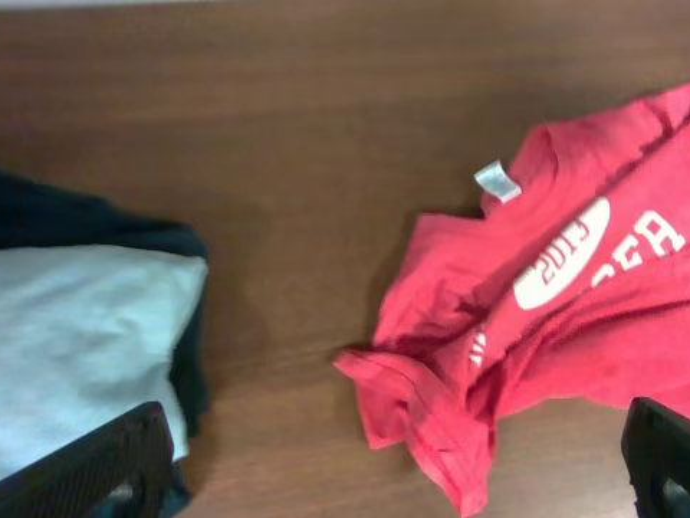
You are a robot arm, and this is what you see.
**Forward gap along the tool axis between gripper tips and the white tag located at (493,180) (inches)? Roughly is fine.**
15

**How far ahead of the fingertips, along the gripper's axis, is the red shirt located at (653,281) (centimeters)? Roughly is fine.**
34

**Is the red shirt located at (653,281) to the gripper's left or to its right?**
right

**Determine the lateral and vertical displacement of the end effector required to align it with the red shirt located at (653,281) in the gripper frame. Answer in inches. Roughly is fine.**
10 right / 6 down

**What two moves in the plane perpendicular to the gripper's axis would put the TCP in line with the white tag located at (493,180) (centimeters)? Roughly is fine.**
9 right / 6 down

